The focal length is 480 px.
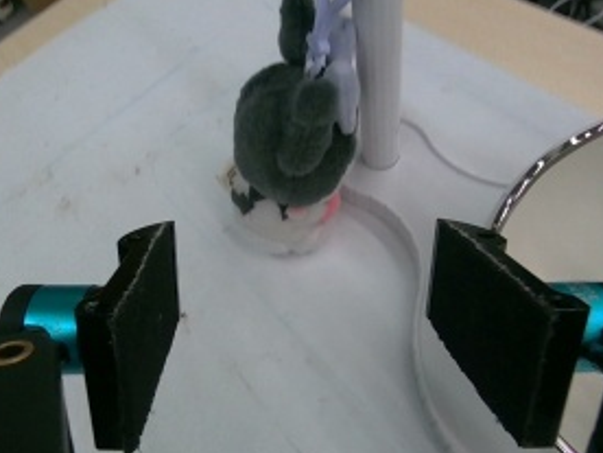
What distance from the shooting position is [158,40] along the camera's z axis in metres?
0.382

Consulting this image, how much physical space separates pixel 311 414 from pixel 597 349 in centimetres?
16.7

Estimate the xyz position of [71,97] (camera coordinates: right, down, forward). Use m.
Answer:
(-0.184, -0.103, 0.365)

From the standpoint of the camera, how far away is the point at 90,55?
1.271 feet

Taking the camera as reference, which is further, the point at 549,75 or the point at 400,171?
the point at 549,75

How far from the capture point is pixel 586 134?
0.173 metres

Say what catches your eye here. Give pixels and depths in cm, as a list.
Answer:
- upright white post (381, 64): 21.3 cm
- small white cup (285, 228): 24.0 cm

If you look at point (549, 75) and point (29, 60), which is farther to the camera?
point (29, 60)

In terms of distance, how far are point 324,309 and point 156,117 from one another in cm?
19.2

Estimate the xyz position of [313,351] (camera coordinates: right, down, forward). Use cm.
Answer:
(0.6, 6.2, 23.7)

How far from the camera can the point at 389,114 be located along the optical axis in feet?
0.788

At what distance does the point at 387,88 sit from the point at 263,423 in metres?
0.167

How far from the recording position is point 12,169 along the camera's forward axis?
336mm

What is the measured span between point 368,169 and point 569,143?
0.376 feet

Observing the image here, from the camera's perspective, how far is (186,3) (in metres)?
0.401

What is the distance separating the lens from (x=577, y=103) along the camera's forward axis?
307mm

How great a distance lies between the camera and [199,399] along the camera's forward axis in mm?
233

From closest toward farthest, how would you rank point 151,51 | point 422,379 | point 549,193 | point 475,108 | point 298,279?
1. point 549,193
2. point 422,379
3. point 298,279
4. point 475,108
5. point 151,51
